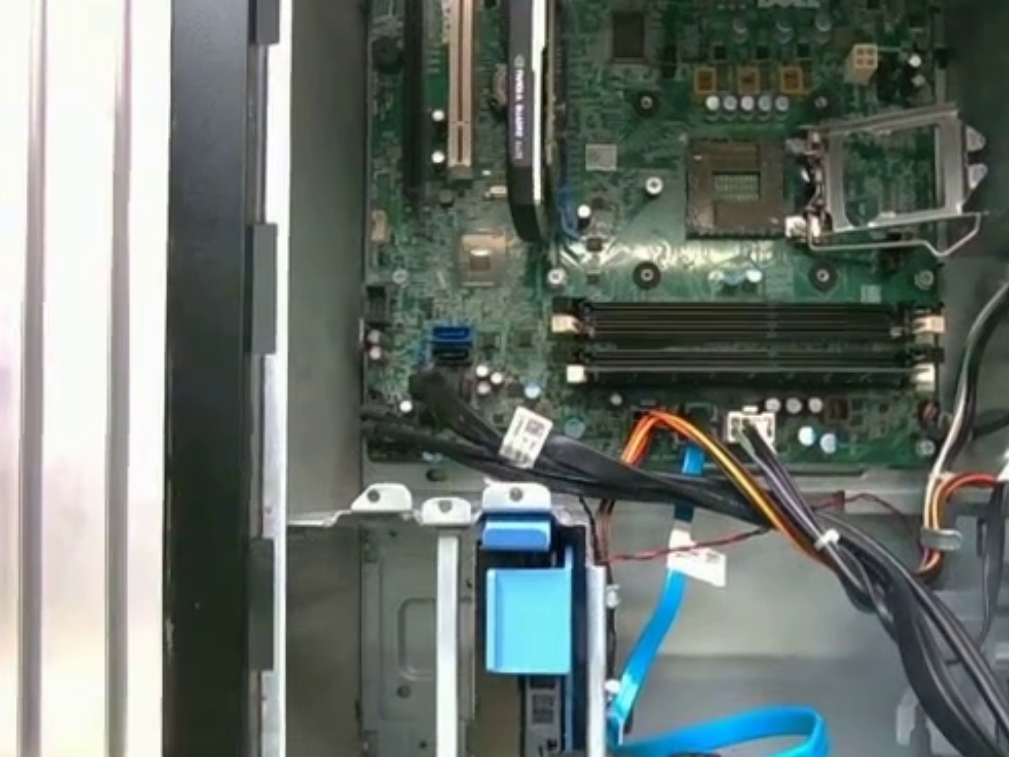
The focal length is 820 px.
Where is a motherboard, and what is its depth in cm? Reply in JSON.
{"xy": [592, 245], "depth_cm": 34.6}
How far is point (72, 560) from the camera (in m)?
0.37
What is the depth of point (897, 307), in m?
0.34
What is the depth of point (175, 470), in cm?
19.0
